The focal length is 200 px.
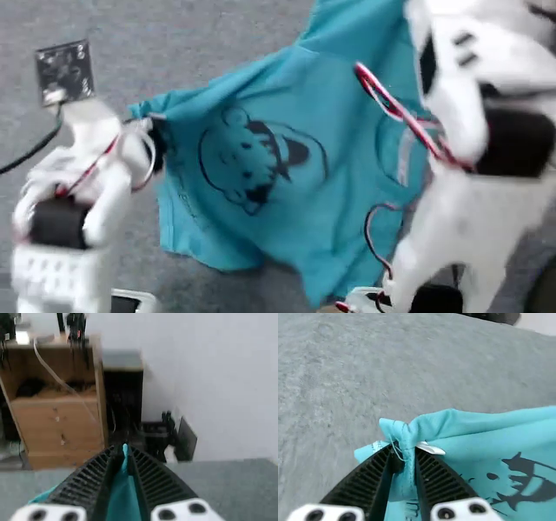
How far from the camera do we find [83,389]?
1248mm

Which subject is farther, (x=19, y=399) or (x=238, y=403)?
(x=19, y=399)

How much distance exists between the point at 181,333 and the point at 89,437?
847 mm

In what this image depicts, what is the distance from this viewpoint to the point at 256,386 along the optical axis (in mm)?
632

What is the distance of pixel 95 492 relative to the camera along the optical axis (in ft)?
0.284

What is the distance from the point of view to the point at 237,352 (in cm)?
70.3

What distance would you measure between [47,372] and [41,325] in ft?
0.998

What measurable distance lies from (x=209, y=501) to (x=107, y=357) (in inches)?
45.62

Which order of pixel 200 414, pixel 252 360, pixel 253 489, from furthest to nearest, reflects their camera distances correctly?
pixel 200 414 > pixel 252 360 > pixel 253 489

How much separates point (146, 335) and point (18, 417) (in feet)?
3.135

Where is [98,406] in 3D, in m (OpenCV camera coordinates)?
(-0.220, -0.046, 1.144)

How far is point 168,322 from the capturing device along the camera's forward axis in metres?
1.269

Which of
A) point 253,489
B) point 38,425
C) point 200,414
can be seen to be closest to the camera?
point 253,489

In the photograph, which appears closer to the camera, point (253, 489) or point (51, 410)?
point (253, 489)

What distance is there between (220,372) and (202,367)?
0.492 feet

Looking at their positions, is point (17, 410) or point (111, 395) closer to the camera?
point (17, 410)

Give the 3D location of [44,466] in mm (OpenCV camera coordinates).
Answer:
(-654, 371, 1401)

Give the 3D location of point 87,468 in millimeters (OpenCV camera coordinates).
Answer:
(-25, 28, 100)

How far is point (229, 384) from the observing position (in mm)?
762

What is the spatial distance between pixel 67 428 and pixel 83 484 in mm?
1222

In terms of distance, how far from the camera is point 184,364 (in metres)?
1.143

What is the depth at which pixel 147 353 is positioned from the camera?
54.17 inches

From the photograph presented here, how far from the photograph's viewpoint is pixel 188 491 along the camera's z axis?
8.8cm
